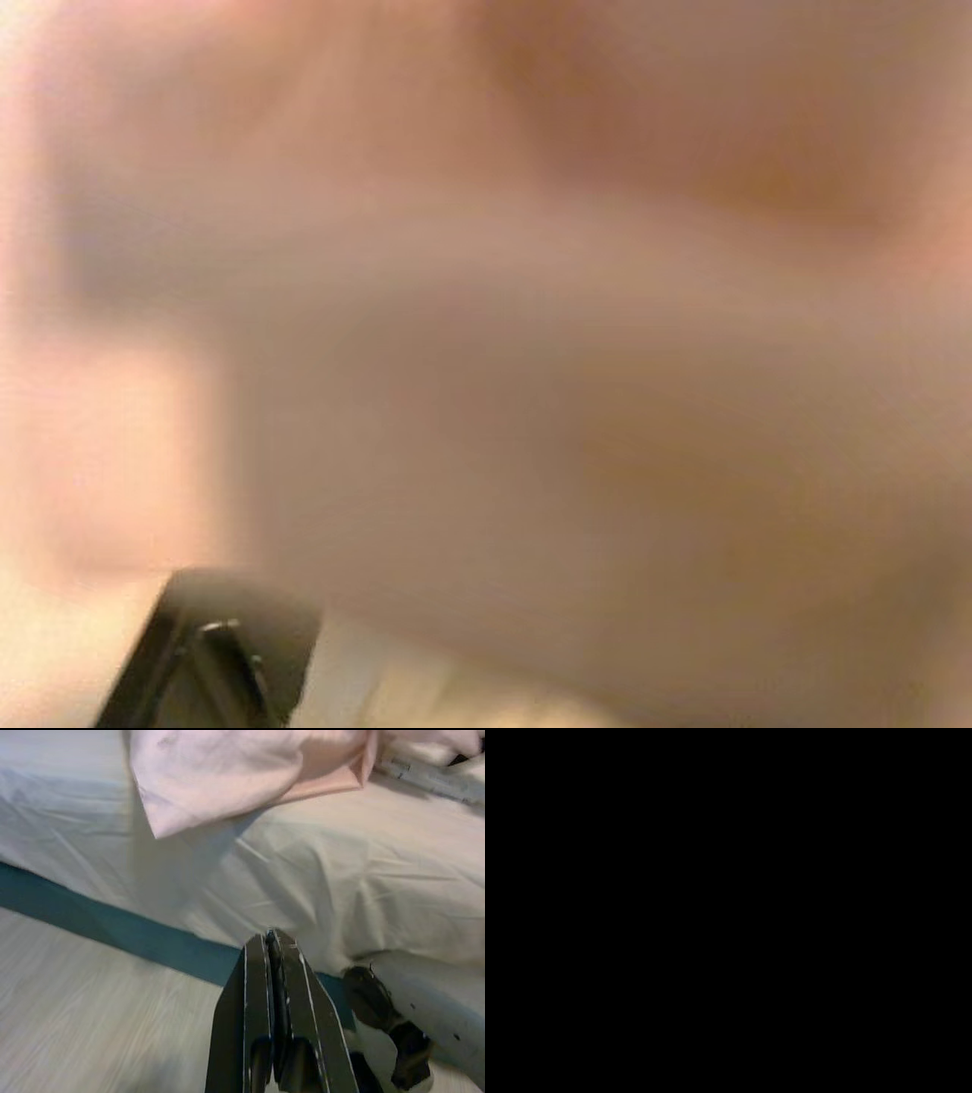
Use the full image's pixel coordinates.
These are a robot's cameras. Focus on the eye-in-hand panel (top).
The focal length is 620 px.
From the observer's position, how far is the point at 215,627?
0.07 m
